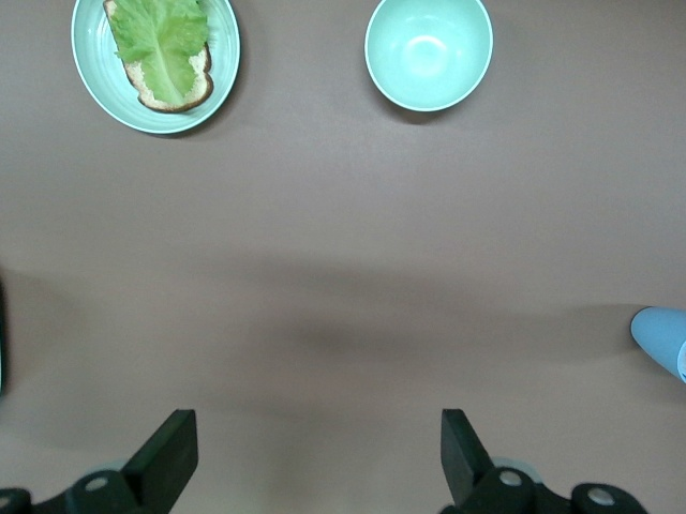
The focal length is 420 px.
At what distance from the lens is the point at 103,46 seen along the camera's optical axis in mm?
494

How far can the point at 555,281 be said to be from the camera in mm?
531

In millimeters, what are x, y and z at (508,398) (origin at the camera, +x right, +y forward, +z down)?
(221, 564, 188)

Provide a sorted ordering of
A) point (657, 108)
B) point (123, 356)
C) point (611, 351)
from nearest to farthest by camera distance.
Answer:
point (657, 108) → point (611, 351) → point (123, 356)

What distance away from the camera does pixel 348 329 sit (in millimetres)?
557

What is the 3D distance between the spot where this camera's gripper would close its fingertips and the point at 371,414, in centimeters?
44.4

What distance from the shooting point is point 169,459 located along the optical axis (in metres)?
0.128

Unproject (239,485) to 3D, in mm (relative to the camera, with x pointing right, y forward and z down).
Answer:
(-158, 611, 332)

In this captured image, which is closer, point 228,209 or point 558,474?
point 228,209

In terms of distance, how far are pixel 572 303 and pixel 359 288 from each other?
27.7cm

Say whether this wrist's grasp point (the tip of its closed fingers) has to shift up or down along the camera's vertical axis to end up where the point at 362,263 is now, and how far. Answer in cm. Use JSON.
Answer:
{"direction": "up", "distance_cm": 5.9}

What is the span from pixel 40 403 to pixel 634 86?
35.25 inches

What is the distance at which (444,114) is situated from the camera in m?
0.500

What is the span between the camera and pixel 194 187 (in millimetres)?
532

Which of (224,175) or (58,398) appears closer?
(224,175)

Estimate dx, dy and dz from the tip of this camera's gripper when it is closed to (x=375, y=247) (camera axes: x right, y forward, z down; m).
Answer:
(0.048, 0.371, -0.080)

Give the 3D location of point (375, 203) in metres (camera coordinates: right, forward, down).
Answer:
(0.037, 0.525, -0.073)

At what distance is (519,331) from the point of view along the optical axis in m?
0.546

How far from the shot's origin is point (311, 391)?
57.7 centimetres

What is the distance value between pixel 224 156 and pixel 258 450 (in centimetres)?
41.3

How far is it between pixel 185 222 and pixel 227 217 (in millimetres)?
56

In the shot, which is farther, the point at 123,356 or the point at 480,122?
the point at 123,356

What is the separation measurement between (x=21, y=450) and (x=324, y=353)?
0.485m

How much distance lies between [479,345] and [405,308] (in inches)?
4.37

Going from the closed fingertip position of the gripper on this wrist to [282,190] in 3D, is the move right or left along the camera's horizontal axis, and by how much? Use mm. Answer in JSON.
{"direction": "left", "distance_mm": 71}

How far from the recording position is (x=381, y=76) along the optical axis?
1.539 feet

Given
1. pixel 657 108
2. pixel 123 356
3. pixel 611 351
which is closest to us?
pixel 657 108
